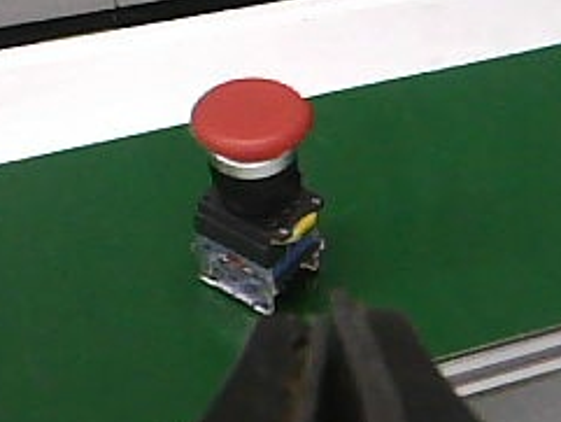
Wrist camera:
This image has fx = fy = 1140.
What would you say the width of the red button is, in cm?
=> 3.8
